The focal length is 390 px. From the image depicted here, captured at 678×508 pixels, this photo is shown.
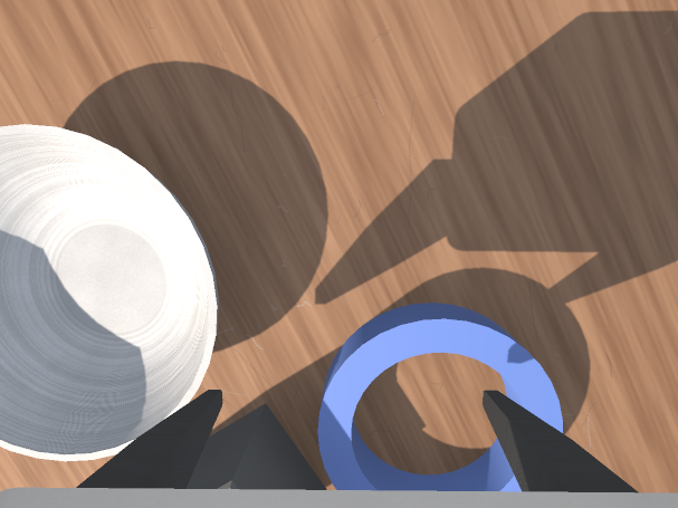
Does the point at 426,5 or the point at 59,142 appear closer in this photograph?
the point at 59,142

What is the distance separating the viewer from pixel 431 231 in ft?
0.592

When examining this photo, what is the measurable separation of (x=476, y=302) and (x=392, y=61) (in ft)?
0.377

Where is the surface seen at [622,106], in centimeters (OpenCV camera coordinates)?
(12.2, -6.4, 16.8)

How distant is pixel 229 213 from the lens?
0.603 ft

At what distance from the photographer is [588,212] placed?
0.176 metres

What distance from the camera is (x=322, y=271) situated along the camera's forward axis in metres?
0.186

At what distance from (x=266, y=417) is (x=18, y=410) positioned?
0.347 ft

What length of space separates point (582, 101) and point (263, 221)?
5.93 inches

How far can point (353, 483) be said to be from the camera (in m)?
0.176

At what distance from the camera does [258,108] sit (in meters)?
0.176

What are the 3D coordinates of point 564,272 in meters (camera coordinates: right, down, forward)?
(0.104, 0.009, 0.180)

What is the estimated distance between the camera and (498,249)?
0.591ft

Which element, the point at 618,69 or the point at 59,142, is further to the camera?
the point at 618,69

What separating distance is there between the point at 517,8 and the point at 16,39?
0.724ft

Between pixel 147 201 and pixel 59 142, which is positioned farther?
pixel 147 201

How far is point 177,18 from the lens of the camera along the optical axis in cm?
17.1
